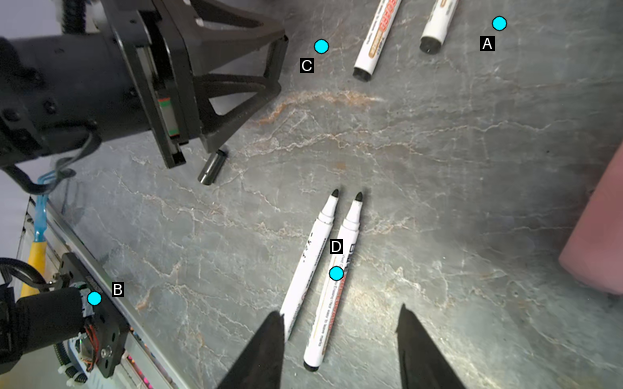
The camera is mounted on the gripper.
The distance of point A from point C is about 12.8 centimeters.
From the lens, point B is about 40.5 centimeters away.
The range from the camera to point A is 14.4 centimeters.
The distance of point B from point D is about 38.0 centimeters.
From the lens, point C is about 21.6 centimeters away.
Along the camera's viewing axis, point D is 19.2 centimeters out.
